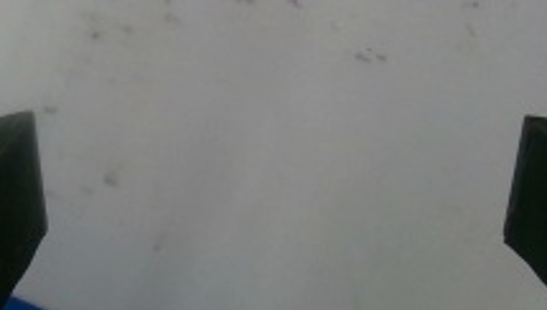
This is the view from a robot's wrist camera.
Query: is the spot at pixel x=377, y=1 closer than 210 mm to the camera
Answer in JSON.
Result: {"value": false}
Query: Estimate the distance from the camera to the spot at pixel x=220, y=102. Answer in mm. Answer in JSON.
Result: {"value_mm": 286}
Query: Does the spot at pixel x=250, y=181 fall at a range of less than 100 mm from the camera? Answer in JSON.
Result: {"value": false}
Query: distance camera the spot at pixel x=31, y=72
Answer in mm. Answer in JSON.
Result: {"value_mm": 282}
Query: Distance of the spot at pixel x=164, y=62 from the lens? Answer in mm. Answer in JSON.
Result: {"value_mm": 282}
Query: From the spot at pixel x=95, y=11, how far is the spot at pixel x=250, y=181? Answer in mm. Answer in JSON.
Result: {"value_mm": 121}
